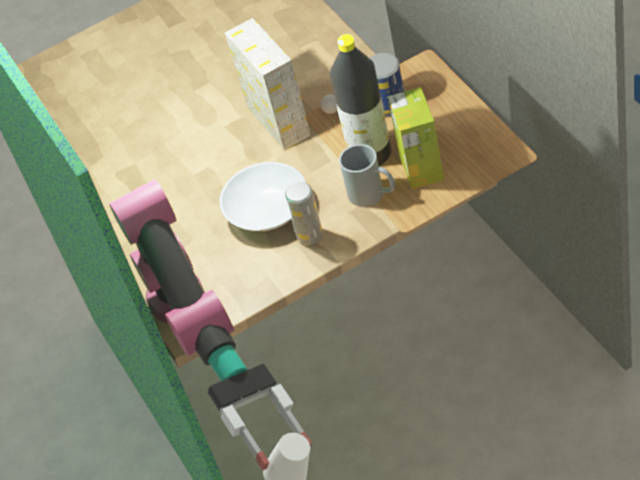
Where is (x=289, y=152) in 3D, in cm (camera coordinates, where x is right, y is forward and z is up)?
(-6.3, 304.8, 18.0)

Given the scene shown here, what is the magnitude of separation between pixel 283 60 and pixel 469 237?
1261mm

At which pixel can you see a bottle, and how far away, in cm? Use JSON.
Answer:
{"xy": [359, 99], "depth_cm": 283.2}

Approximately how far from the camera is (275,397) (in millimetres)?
2503

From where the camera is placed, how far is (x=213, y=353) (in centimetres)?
252.2

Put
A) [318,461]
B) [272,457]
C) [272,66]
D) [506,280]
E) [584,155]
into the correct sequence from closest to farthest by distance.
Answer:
[272,457] < [272,66] < [584,155] < [318,461] < [506,280]

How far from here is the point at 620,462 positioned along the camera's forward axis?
350.3 centimetres

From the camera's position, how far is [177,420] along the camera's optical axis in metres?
3.105

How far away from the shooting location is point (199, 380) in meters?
3.871

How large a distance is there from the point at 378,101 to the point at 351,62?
119 millimetres

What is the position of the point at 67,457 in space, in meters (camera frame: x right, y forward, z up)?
(-0.647, 3.789, -0.557)

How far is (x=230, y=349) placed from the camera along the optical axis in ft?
8.291

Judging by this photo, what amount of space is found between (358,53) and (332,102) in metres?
0.288

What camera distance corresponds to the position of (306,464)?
2.425 metres

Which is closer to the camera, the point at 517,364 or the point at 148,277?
the point at 148,277

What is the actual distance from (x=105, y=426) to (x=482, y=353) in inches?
38.99

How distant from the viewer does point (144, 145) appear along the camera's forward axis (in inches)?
123.45

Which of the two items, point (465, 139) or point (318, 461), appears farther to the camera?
point (318, 461)

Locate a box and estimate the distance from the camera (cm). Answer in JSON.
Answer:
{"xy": [268, 83], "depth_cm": 291.1}
